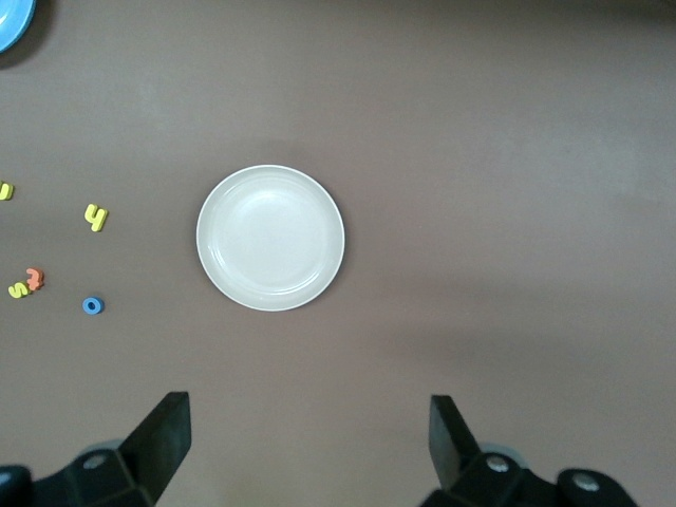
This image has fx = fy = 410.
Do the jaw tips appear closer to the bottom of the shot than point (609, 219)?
Yes.
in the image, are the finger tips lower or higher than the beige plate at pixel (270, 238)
In the image, the finger tips appear lower than the beige plate at pixel (270, 238).
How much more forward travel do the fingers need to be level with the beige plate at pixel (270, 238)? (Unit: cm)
In the pointing direction, the distance still to close between the jaws and the beige plate at pixel (270, 238) is 41.3 centimeters.
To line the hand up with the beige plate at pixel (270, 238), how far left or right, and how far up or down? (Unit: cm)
Aligning the claw with the beige plate at pixel (270, 238) in the gripper's frame takes 8.2 centimeters left and 3.6 centimeters up.
